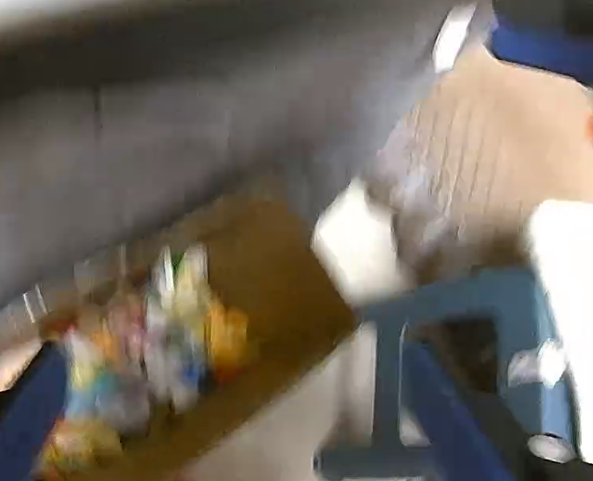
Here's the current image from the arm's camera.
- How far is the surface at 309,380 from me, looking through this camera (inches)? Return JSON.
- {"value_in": 33.2}
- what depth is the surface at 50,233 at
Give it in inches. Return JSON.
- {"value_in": 9.1}
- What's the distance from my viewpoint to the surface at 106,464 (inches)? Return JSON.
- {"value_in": 19.8}
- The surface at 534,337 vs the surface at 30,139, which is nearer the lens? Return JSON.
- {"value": "surface at 30,139"}
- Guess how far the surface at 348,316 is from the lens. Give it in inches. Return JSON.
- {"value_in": 19.8}
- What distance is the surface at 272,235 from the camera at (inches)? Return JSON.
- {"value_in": 20.5}
